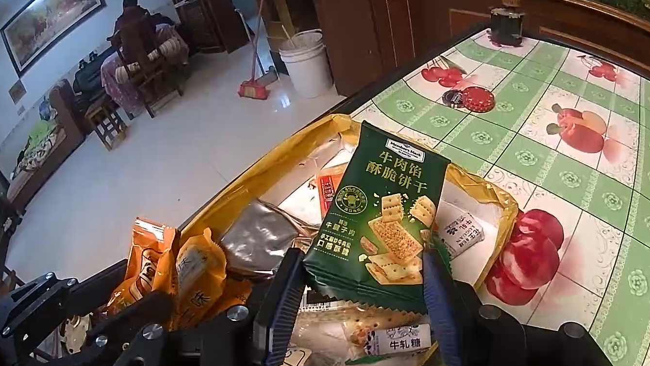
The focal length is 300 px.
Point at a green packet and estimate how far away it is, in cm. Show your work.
Location: (376, 226)
Edges: (330, 206), (431, 225)
Size in pixels = sqrt((431 - 330)^2 + (225 - 206)^2) = 103 px
Real size: about 4.3 cm
Distance from the camera = focal length * real size / size in pixels = 300 * 4.3 / 103 = 12.5 cm
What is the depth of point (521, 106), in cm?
30.6
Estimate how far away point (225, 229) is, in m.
0.225
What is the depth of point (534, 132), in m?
0.273
